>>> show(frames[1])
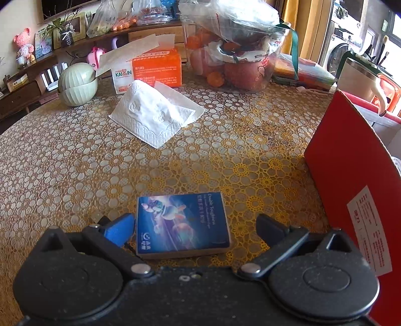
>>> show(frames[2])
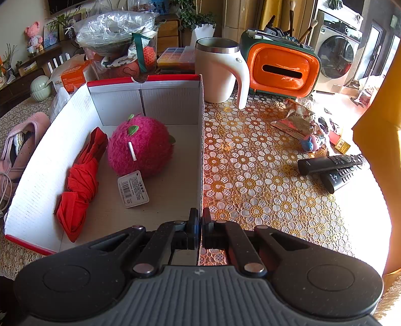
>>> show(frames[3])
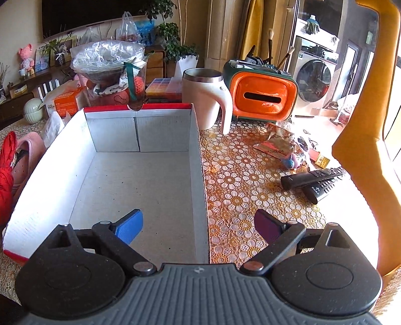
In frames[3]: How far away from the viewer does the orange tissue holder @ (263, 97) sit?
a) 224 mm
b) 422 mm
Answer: b
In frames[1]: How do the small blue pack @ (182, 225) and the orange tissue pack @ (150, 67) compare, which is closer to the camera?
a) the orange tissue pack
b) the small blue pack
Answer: b
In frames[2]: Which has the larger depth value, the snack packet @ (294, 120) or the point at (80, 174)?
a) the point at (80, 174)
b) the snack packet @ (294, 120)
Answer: b
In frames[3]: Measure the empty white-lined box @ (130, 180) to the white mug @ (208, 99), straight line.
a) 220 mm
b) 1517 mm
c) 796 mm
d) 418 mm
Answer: a
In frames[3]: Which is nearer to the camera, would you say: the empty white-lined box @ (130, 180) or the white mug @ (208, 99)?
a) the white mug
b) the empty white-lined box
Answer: b
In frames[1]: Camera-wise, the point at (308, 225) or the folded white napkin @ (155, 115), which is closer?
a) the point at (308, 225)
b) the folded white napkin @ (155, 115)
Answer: a
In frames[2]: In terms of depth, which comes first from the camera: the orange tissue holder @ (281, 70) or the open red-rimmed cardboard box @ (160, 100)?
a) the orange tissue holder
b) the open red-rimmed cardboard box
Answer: b
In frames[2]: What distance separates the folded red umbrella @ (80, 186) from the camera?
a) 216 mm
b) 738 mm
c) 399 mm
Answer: a
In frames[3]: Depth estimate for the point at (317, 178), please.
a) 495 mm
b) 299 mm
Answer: b
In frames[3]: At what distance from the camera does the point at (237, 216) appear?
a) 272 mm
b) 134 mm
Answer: a
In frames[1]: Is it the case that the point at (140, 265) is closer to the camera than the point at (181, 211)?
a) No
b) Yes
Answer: b
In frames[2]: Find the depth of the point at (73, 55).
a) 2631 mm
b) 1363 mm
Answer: b
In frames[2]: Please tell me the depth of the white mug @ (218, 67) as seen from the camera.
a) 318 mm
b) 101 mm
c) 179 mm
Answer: a
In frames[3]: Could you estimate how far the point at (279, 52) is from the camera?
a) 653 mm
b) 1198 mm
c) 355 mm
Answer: b
